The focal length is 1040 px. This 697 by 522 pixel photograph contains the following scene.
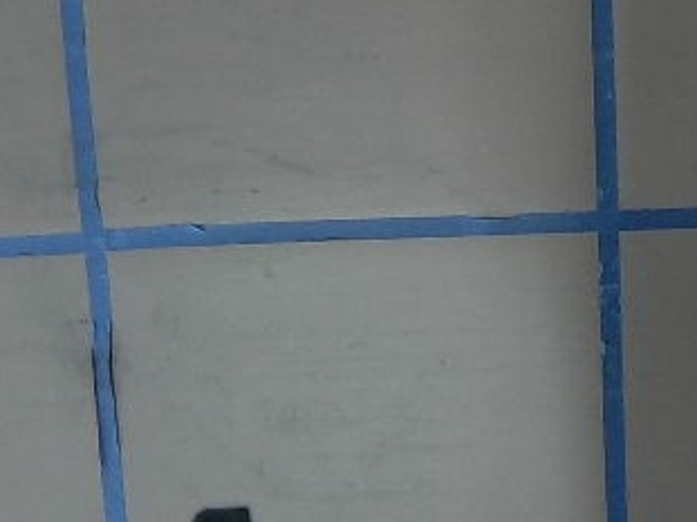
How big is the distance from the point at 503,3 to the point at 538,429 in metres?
0.198

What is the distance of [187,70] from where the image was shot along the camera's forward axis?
0.480 meters

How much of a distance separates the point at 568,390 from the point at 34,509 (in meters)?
0.263

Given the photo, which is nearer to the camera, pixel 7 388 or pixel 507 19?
pixel 507 19

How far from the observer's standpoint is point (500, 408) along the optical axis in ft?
1.606

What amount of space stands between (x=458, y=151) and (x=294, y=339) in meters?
0.117

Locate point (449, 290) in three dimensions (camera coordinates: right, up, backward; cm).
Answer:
(4.7, -1.4, -48.2)

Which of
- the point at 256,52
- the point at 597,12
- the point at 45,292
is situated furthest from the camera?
the point at 45,292

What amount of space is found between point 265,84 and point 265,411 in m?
0.154

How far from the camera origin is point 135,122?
48.9cm

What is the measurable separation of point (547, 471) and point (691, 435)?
6.9 centimetres

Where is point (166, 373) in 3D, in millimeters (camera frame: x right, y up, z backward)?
(-84, -52, -513)

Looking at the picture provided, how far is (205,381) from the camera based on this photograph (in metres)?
0.510

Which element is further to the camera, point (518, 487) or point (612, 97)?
point (518, 487)

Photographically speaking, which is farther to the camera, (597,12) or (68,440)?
(68,440)

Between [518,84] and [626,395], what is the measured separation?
153 mm

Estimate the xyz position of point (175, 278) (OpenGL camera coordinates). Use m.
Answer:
(-0.079, -0.008, -0.502)

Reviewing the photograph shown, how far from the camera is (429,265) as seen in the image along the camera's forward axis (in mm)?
481

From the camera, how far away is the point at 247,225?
1.610 feet

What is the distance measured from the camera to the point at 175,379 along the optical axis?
513 millimetres

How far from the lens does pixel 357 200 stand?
480 mm

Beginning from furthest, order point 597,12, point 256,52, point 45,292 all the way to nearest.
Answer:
1. point 45,292
2. point 256,52
3. point 597,12

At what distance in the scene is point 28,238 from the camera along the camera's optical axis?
51.0 centimetres
